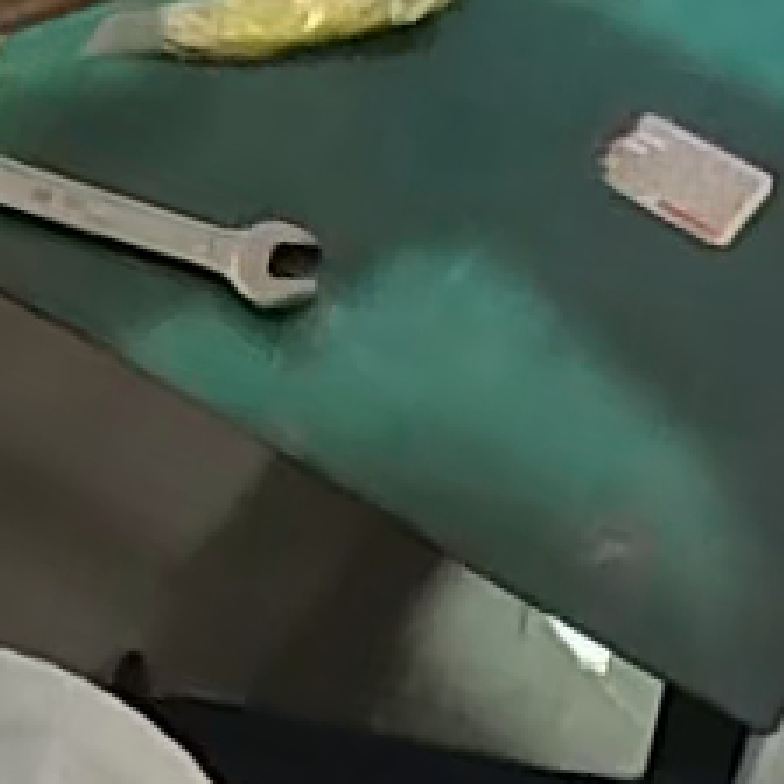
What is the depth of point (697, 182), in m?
0.547
